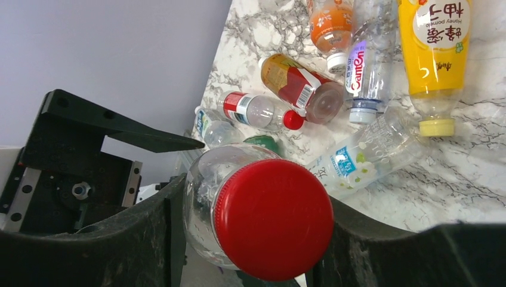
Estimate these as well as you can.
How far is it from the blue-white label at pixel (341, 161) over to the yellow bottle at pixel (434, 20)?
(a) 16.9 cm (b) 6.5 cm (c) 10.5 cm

a

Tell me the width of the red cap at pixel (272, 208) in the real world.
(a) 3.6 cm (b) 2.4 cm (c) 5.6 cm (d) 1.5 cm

a

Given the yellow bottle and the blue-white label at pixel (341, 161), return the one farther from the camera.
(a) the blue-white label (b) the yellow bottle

a

